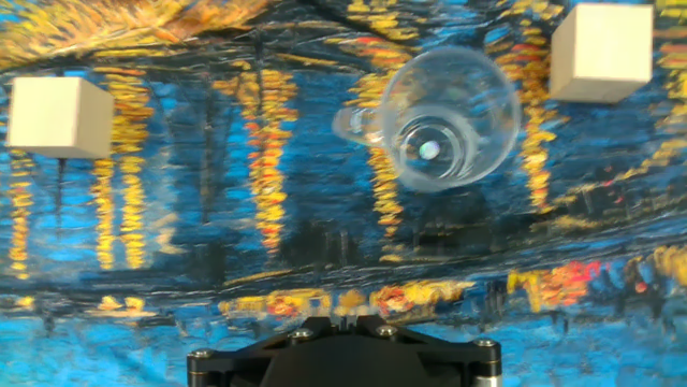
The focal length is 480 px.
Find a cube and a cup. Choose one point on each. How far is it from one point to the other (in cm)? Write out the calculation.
Cube: at (60, 106), depth ≈ 39.9 cm
Cup: at (442, 124), depth ≈ 43.6 cm
Offset across the image ≈ 32.1 cm
Depth offset = 43.6 - 39.9 = 3.7 cm
Total distance = sqrt(offset across the image^2 + depth offset^2) = sqrt(32.1^2 + 3.7^2) = 32.3 cm
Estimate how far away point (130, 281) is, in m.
0.449
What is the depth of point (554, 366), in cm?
42.8
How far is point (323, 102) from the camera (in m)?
0.444
